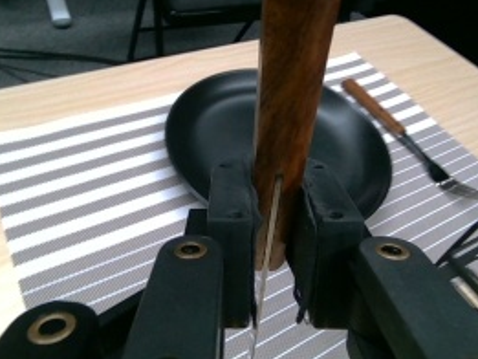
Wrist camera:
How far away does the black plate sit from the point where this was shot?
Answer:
39.0 cm
